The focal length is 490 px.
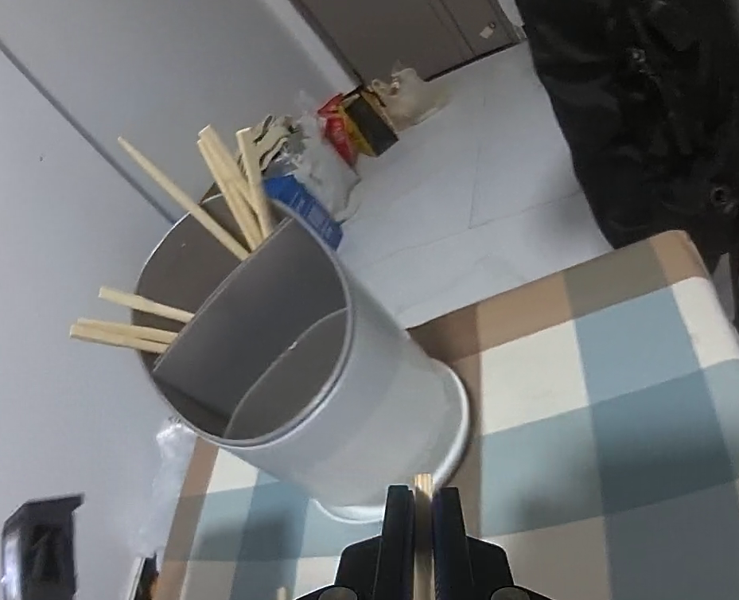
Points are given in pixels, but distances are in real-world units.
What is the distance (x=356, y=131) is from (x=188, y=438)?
4.323 ft

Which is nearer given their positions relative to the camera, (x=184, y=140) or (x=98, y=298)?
(x=98, y=298)

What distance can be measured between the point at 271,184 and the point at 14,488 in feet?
3.502

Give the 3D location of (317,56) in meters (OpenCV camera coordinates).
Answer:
(-0.290, -1.260, 2.308)

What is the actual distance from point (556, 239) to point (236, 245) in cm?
86.4

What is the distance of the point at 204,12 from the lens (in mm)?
1721

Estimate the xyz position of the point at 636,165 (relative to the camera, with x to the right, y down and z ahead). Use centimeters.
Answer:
(19.5, -10.8, 32.0)

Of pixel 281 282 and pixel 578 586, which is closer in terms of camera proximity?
pixel 578 586

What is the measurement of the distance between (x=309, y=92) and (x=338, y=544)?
2.262 metres

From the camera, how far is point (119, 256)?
119.1cm

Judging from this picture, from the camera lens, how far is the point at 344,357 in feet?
0.673

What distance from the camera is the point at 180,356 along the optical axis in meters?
0.237

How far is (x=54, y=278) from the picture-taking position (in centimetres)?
101.9

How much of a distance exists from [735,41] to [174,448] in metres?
1.176

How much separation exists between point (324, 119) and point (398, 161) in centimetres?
33.5

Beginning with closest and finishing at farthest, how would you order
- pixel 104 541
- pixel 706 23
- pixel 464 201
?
pixel 706 23 < pixel 104 541 < pixel 464 201

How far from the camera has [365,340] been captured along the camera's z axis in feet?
0.700

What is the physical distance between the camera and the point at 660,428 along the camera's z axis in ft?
0.648

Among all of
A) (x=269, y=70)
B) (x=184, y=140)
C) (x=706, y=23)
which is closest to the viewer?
(x=706, y=23)

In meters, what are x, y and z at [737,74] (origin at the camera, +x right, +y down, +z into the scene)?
(0.244, -0.171, 0.244)

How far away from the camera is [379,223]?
148.4cm

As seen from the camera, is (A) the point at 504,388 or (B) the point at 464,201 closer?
(A) the point at 504,388

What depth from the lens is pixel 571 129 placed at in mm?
340
